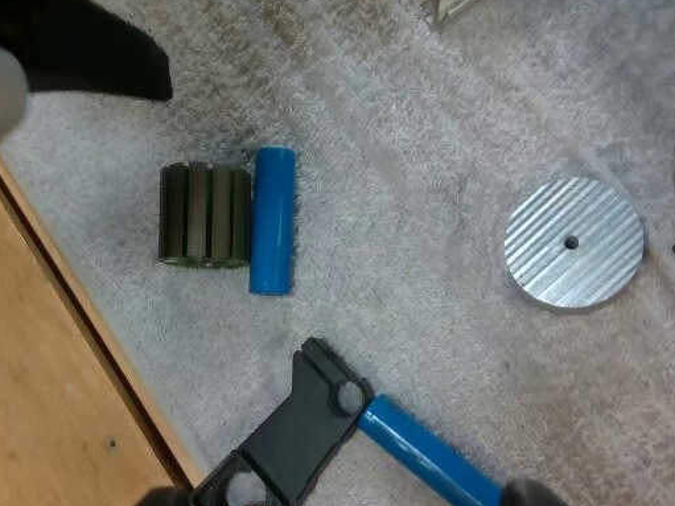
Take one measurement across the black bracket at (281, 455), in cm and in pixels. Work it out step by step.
Real span ≈ 3.5 cm
Opposite edges: (251, 434), (316, 481)
Span in pixels = sqrt((316 - 251)^2 + (481 - 434)^2) = 80 px
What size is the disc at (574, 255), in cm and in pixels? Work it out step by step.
Real span ≈ 4.9 cm
Opposite edges: (574, 179), (574, 309)
Span in pixels = 309 - 179 = 130 px
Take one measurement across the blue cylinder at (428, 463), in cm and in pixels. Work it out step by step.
Real span ≈ 1.7 cm
Opposite edges: (418, 476), (444, 444)
Span in pixels = sqrt((444 - 418)^2 + (476 - 444)^2) = 41 px
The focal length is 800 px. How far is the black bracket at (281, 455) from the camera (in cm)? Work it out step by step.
Distance from the camera = focal length * real span / span in pixels = 800 * 3.5 / 80 = 35.0 cm
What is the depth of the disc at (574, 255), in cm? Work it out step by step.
Distance from the camera = focal length * real span / span in pixels = 800 * 4.9 / 130 = 30.2 cm
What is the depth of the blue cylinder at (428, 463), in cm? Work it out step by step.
Distance from the camera = focal length * real span / span in pixels = 800 * 1.7 / 41 = 33.2 cm
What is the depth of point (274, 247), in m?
0.350
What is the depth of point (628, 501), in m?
0.315
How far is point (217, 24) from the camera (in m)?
0.385
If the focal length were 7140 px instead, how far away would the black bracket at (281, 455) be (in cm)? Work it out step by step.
Distance from the camera = focal length * real span / span in pixels = 7140 * 3.5 / 80 = 312.4 cm
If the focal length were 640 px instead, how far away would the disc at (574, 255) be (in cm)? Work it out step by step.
Distance from the camera = focal length * real span / span in pixels = 640 * 4.9 / 130 = 24.1 cm
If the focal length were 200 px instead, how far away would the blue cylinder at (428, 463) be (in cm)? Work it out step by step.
Distance from the camera = focal length * real span / span in pixels = 200 * 1.7 / 41 = 8.3 cm
